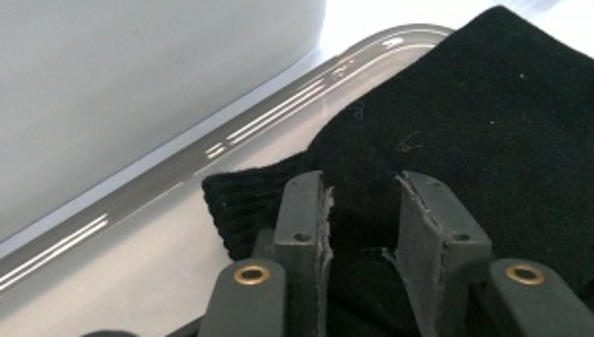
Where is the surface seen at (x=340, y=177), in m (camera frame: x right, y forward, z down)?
(0.011, 0.105, 0.002)

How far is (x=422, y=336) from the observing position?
8.0 centimetres

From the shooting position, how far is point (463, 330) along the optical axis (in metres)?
0.07

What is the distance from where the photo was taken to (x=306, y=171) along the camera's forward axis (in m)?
0.11

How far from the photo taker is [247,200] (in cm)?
11.1

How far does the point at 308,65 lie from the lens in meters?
0.18

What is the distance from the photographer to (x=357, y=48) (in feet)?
0.59

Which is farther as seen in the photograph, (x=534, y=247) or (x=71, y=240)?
(x=71, y=240)

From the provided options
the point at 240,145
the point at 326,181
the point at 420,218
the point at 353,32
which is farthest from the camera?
the point at 353,32

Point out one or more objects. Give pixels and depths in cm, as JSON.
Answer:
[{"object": "cuff", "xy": [255, 192], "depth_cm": 11.2}]

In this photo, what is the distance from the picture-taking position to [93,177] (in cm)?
14.7

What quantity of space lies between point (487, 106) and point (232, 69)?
0.09 metres

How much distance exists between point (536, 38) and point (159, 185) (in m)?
0.13

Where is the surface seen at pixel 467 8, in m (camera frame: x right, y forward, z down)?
(0.078, 0.193, -0.073)

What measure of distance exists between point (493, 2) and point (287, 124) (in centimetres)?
11.6

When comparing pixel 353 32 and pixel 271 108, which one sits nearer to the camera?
pixel 271 108

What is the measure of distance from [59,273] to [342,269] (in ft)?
0.31

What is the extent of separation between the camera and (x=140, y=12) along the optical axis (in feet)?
0.38
